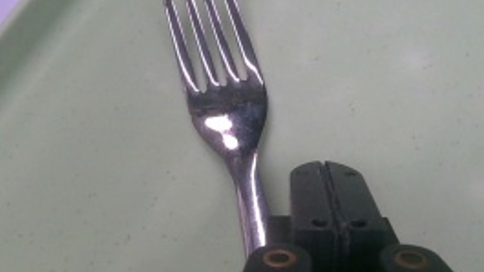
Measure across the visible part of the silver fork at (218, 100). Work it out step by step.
Real span ≈ 2.4 cm
Endpoints: (188, 108), (264, 89)
Span in the image = √((264 − 188)² + (108 − 89)²) = 78 px
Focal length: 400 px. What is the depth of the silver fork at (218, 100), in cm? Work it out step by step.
Distance = focal length × real span ÷ span in the image = 400 × 2.4 ÷ 78 = 12.3 cm
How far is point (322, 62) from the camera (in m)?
0.122
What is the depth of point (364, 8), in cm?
12.5
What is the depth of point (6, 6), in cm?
13.8
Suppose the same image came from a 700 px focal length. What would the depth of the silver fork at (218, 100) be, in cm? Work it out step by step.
Distance = focal length × real span ÷ span in the image = 700 × 2.4 ÷ 78 = 21.5 cm
